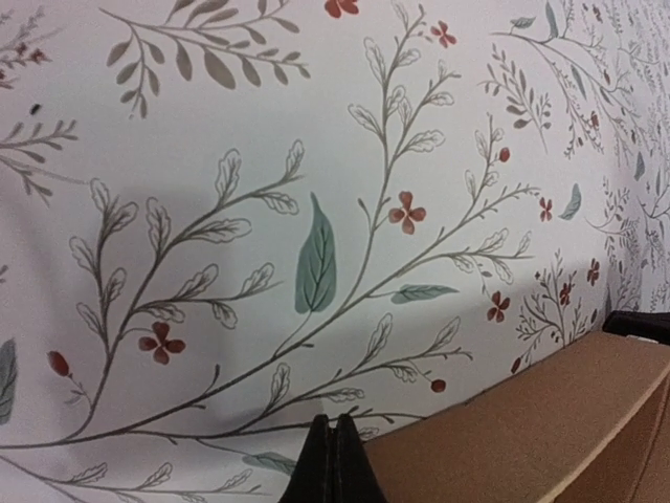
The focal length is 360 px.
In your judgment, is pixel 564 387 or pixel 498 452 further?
pixel 564 387

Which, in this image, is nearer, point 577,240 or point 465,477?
point 465,477

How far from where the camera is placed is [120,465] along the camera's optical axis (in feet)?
0.278

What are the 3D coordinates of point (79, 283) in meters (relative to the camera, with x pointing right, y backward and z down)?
(-0.069, -0.080, 0.010)

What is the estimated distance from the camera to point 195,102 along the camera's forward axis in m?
0.089

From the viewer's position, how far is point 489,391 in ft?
0.460

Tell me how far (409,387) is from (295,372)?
46 mm

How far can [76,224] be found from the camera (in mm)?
79

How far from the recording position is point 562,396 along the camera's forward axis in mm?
119

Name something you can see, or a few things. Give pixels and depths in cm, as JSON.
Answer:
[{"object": "box wall", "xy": [544, 419], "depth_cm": 10.7}]

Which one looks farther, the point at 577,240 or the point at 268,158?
the point at 577,240

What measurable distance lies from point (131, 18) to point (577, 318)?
245 mm

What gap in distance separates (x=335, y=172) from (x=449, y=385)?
0.095 metres

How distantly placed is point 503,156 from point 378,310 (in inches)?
3.32

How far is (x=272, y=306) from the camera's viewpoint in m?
0.102

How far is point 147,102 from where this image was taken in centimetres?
8.4

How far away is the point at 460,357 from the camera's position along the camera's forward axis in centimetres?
13.3

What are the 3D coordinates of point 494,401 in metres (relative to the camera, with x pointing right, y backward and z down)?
(0.068, -0.130, 0.065)
